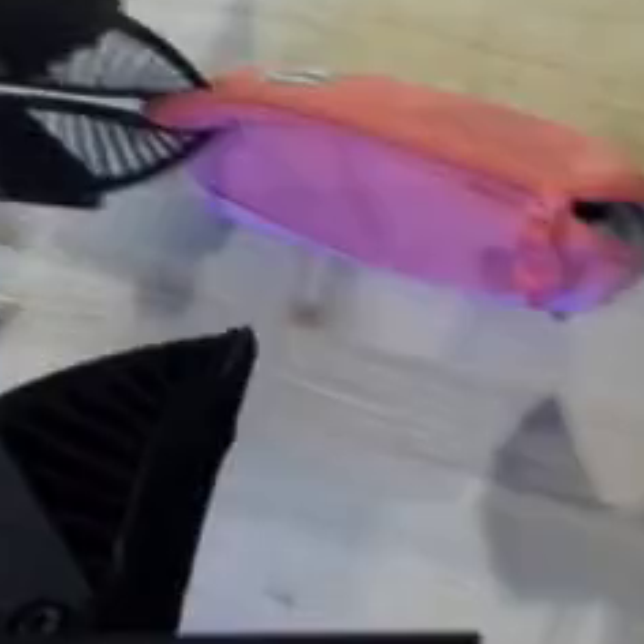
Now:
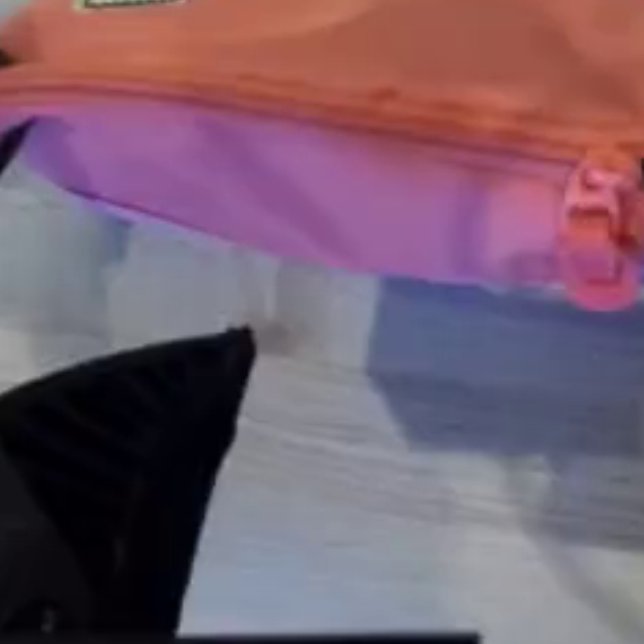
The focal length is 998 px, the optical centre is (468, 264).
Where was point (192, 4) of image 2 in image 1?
[329, 88]
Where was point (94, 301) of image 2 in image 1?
[190, 275]
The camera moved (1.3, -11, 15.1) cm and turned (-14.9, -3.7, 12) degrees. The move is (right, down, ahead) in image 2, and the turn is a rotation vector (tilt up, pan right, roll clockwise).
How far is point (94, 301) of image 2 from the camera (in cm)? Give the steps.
Same point in image 1: (190, 275)
Lens distortion: small
Without the rotation = (190, 275) rotated by (14.9, 3.7, -12) degrees = (233, 66)
Parallax in y = 66 − 301 = -235 px
Pixels from centre = 66 − 264 = -198 px
Depth = (focal length × move down − pixels from centre × move ahead) ÷ parallax = (998 × (-11) − (-198) × 15.1) ÷ (-235) = (-10978 − (-2989.8)) ÷ (-235) = -7988.2 ÷ (-235) = 34.0 cm
